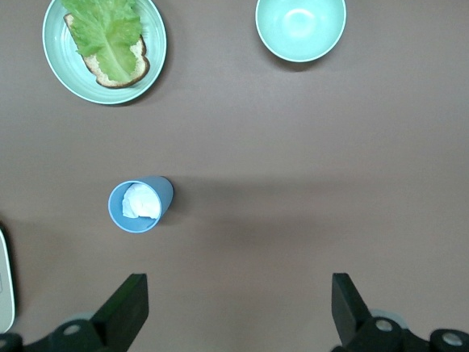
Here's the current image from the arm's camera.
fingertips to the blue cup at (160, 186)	14.4 inches
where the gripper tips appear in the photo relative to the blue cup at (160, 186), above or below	below
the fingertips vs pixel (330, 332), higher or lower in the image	higher
